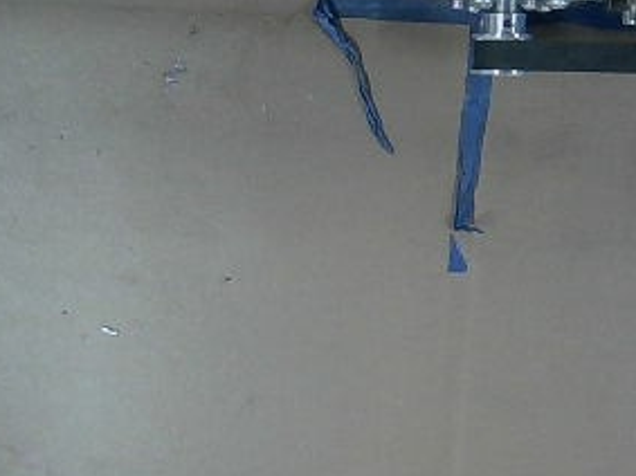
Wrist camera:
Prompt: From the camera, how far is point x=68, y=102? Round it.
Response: Approx. 16 inches.

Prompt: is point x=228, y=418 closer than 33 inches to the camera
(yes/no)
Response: Yes.

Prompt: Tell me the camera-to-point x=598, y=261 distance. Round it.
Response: Approx. 17 inches.

